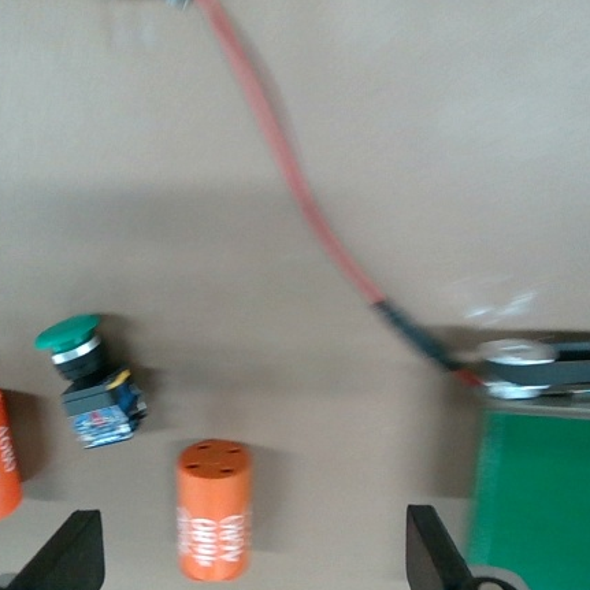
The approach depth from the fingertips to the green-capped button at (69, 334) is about 14.8 centimetres.
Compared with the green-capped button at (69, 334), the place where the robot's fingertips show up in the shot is lower.
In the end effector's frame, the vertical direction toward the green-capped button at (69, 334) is up.
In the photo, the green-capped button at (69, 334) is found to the left of the gripper.
